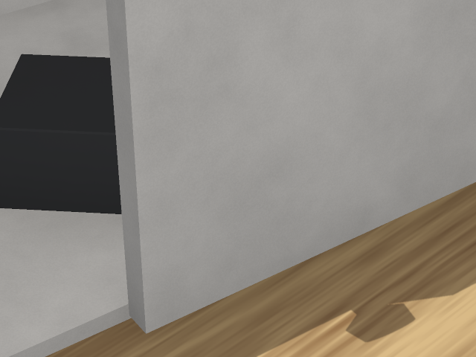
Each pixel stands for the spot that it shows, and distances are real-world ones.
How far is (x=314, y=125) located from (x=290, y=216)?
0.147 feet

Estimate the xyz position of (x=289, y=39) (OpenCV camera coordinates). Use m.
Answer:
(0.020, -0.055, 0.452)

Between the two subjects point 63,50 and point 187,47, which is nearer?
point 187,47

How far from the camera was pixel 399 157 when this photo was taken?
1.739 ft

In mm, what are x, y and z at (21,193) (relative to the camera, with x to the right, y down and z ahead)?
(-102, 7, 542)

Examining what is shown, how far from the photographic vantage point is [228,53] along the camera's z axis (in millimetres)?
436

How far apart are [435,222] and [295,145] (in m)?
0.106

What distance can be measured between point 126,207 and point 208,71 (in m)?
0.066

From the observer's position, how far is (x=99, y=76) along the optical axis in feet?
1.835

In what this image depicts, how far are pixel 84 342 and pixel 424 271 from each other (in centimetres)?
15.8

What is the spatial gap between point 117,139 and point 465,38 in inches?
6.79

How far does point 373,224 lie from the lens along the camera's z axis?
1.783 ft

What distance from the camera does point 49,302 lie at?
495mm

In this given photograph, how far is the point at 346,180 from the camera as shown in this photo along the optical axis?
51.6 centimetres

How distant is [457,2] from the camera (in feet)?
1.640

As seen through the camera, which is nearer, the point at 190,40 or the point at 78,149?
the point at 190,40

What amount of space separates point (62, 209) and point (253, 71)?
144 mm

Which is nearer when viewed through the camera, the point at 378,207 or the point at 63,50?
the point at 378,207

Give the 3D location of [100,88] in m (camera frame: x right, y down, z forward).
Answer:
(-0.066, -0.043, 0.550)

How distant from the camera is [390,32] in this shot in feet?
1.588

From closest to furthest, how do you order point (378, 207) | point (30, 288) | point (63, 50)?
1. point (30, 288)
2. point (378, 207)
3. point (63, 50)

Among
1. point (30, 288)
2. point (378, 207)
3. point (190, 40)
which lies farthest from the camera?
point (378, 207)

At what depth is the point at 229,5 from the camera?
1.393ft
